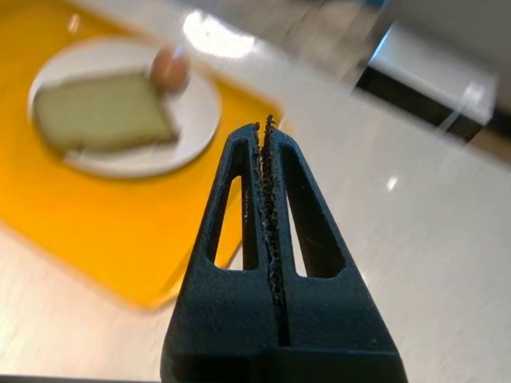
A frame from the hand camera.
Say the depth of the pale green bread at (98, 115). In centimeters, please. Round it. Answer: 45 cm.
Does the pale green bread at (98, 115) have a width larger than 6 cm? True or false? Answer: True.
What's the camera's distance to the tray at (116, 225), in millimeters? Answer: 412 mm.
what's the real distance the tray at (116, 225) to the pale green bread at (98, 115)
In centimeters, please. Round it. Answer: 12 cm.
